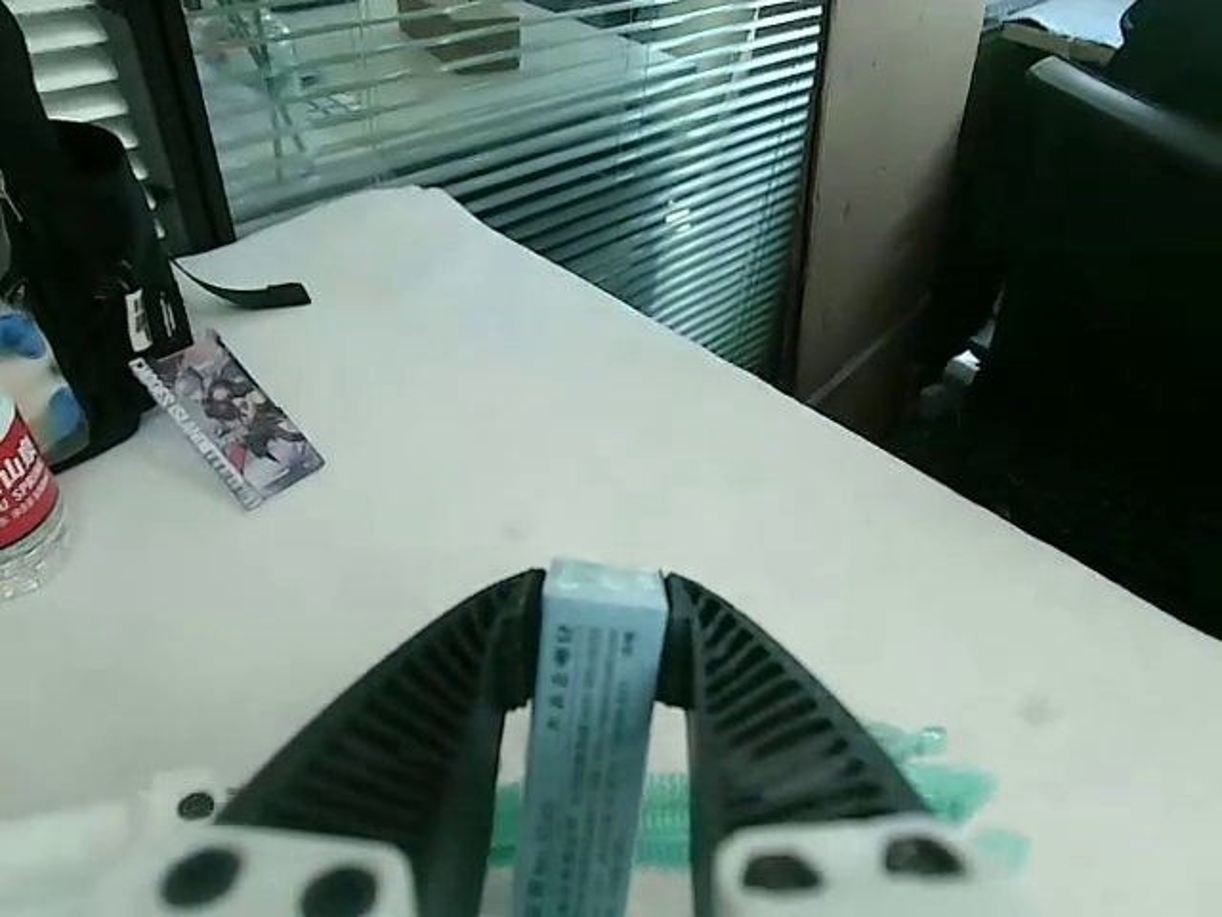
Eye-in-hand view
Question: Can you estimate how wide the small packet near x=201, y=386 actually is? [inches] Roughly is fine.
Answer: 2 in

Question: So how long's the small packet near x=201, y=386? [inches] Roughly is fine.
Answer: 4 in

Question: distance camera the black bag near x=90, y=272
[inches] Roughly is fine.
Answer: 16 in

Question: Checking: how far is the small packet near x=201, y=386 from my camera right now? [inches] Roughly is fine.
Answer: 17 in

